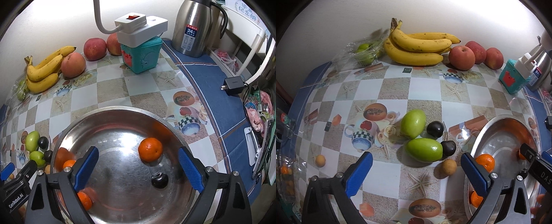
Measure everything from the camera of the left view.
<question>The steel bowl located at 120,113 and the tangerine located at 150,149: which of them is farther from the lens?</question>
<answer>the steel bowl</answer>
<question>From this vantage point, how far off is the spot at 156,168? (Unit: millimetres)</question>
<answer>159 mm</answer>
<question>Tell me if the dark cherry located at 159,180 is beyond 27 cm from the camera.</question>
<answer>no</answer>
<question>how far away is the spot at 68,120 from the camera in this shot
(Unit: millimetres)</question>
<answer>191 mm</answer>
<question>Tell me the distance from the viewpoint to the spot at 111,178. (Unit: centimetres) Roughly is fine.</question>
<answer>15 cm</answer>
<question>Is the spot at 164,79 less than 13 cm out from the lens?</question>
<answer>no</answer>
